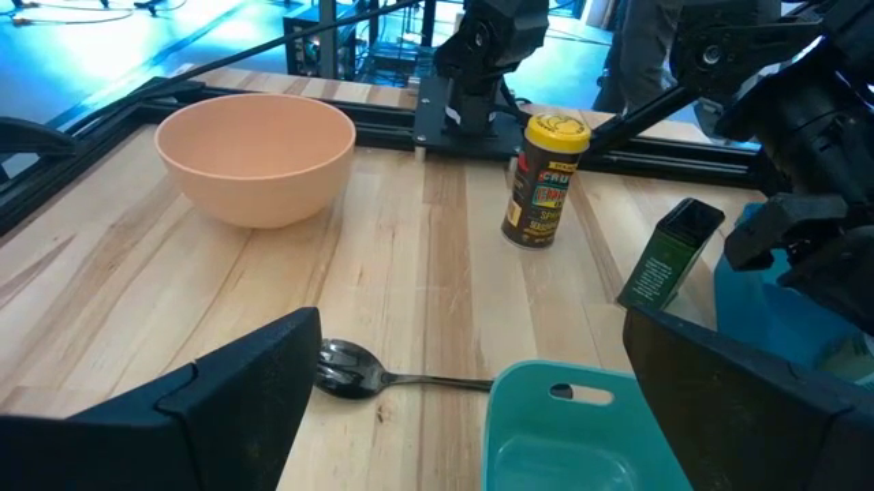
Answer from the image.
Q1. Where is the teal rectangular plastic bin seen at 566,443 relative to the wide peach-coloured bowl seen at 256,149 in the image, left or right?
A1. right

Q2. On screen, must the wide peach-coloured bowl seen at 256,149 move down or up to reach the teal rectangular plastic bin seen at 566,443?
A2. down

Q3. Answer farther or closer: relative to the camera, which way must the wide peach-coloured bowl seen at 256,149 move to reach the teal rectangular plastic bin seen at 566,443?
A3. closer

